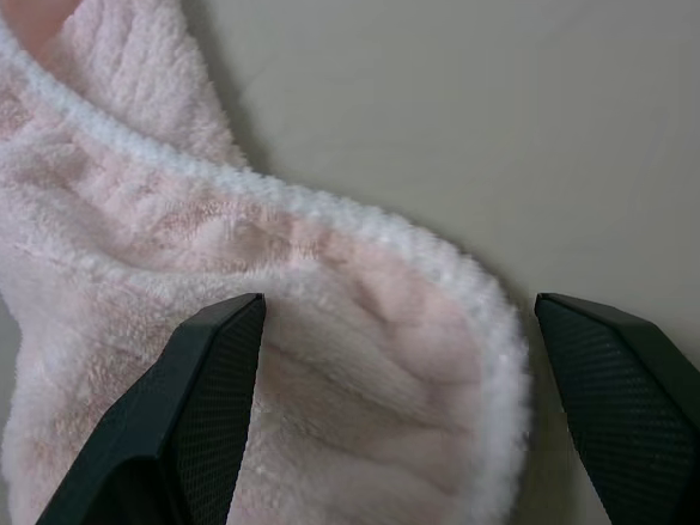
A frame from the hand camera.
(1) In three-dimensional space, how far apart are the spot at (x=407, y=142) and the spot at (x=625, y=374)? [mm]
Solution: 72mm.
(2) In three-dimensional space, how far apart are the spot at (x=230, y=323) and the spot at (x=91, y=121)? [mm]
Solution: 74mm.
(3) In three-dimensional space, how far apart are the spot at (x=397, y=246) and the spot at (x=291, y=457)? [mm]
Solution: 49mm.
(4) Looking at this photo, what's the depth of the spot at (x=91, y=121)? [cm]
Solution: 11.7cm.
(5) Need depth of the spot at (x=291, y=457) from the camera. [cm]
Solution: 9.5cm.
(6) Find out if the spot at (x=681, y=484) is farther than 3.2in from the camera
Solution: No.
